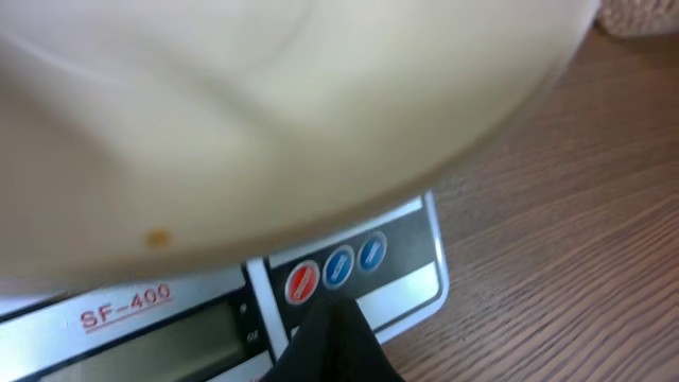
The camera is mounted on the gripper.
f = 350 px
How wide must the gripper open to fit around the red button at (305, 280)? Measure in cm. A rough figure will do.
1
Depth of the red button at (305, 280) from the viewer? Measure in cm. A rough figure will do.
12
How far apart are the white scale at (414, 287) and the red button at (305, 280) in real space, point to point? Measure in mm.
47
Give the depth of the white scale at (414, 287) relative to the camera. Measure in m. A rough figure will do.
0.14
